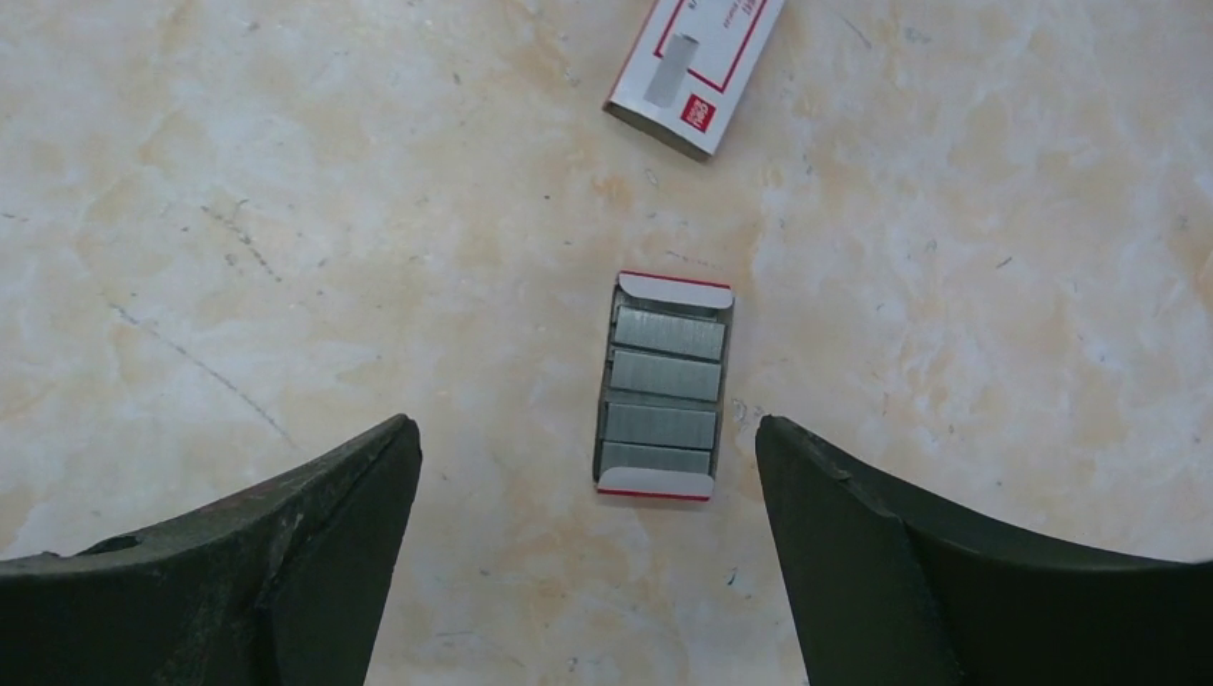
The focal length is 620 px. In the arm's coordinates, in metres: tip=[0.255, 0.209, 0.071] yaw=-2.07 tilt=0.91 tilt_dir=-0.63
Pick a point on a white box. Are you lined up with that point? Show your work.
White box: pixel (680, 85)
Going straight down, the gripper lands at: (561, 414)
Gap right in the picture: about 0.036 m
Gap up in the picture: about 0.108 m
Picture right, in the arm's axes = (cos(yaw), sin(yaw)) = (cos(-2.07), sin(-2.07)) = (-0.479, -0.878)
Picture up, in the arm's axes = (-sin(yaw), cos(yaw)) = (0.878, -0.479)
Move = gap right * picture right + gap up * picture up = 0.036 * (-0.479, -0.878) + 0.108 * (0.878, -0.479) = (0.078, -0.083) m
New position = tip + move = (0.255, 0.209) + (0.078, -0.083) = (0.333, 0.126) m
Distance to move = sqrt(0.078^2 + (-0.083)^2) = 0.114 m
Lined up (within 0.02 m)? 0.114 >= 0.02, so no
